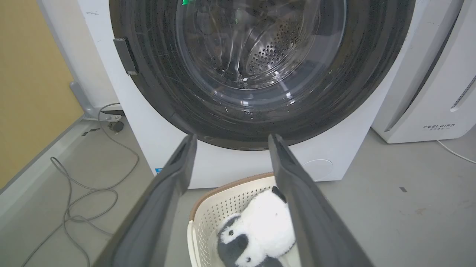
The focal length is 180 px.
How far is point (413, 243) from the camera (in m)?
0.463
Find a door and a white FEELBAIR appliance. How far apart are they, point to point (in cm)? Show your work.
Door: pixel (156, 92), depth ≈ 35.1 cm
White FEELBAIR appliance: pixel (427, 92), depth ≈ 58.3 cm
Offset in the image plane ≈ 81.4 cm
Depth offset = 58.3 − 35.1 = 23.2 cm
Distance = √(offset in the image plane² + depth offset²) = √(81.4² + 23.2²) = 84.6 cm
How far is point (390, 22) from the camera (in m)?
0.280
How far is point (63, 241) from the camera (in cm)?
50.9
